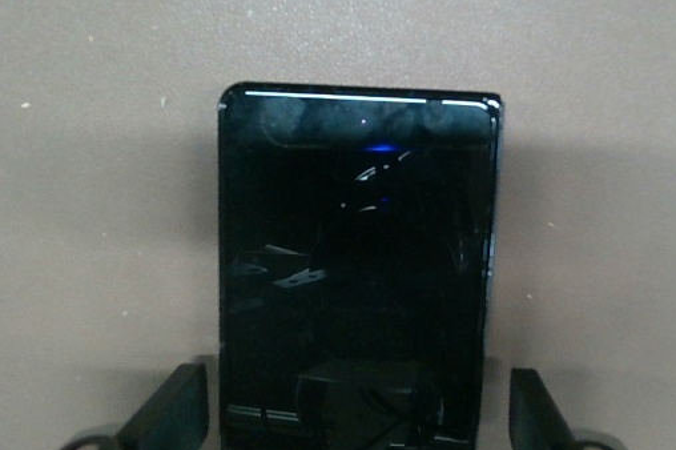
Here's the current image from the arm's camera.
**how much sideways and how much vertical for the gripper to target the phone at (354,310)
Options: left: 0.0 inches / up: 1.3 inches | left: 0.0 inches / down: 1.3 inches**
left: 0.0 inches / up: 1.3 inches

